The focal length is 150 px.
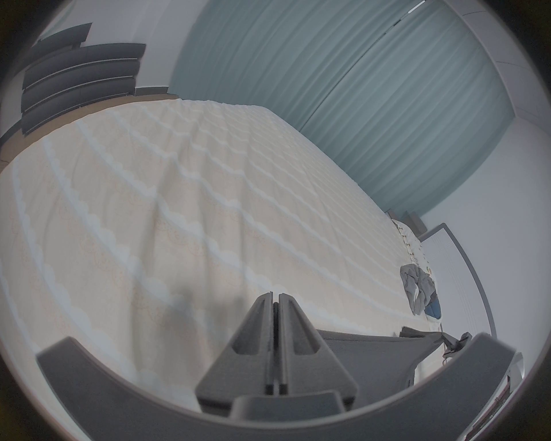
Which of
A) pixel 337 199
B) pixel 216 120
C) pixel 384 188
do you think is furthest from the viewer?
pixel 384 188

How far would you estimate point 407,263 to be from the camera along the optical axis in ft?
2.384

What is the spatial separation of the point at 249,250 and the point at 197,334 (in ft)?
0.383

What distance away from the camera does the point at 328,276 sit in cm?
25.9

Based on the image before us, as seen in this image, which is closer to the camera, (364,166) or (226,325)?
(226,325)

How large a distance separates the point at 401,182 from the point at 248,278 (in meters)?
1.739

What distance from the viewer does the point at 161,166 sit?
187mm

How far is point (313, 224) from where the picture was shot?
0.329m

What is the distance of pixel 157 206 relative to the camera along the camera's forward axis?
15.4 cm

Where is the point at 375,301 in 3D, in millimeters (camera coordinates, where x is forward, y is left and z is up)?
(300, -252, -202)

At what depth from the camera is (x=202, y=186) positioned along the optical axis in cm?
21.3

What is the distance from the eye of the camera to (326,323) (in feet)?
0.636

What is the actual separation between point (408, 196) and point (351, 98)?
116.9 cm

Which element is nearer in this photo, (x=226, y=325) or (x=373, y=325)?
(x=226, y=325)

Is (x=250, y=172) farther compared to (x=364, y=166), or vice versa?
(x=364, y=166)

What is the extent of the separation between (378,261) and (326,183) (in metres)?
0.353

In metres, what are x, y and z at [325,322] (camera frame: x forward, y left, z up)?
(0.194, -0.076, -0.155)

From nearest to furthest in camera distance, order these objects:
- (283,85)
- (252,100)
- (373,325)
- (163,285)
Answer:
(163,285)
(373,325)
(283,85)
(252,100)

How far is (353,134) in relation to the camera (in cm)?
108.0

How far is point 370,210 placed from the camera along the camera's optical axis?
83.0 centimetres

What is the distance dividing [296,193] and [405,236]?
1307 mm

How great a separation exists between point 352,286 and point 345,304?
5.8 centimetres

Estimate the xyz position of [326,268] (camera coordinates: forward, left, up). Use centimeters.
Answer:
(26.6, -9.7, -9.1)
